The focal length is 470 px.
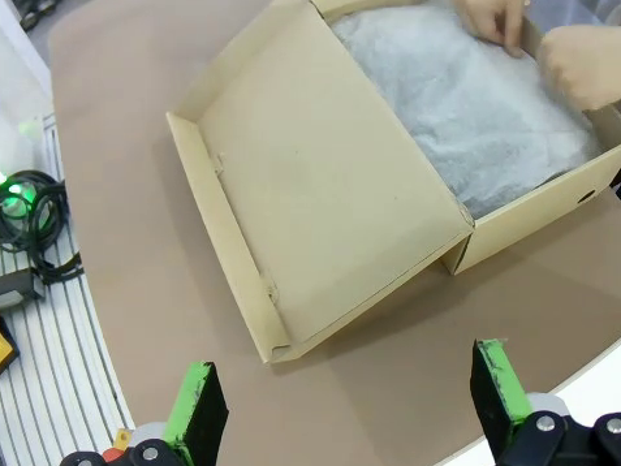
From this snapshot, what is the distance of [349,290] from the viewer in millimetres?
419

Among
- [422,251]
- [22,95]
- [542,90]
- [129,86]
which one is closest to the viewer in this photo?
[422,251]

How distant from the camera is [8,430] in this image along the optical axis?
1.884ft

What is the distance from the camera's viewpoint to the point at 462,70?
0.46 m

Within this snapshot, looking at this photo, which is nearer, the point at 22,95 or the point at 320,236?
the point at 320,236

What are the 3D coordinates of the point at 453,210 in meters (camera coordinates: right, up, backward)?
(0.115, 0.018, -0.366)

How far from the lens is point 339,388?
0.43 m

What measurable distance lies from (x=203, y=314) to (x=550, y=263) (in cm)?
36.9

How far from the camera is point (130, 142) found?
1.958ft

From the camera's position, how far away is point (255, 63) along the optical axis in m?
0.52

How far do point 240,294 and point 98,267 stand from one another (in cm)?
20.3

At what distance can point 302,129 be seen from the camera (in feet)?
1.54

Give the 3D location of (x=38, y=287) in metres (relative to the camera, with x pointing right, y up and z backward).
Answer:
(-0.426, -0.083, -0.648)

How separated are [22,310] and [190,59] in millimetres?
478

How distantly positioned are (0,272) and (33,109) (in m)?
1.38

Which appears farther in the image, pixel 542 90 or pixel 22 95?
pixel 22 95

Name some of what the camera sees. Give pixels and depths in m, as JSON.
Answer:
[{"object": "box", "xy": [327, 185], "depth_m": 0.445}]

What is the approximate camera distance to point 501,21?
46.0 centimetres
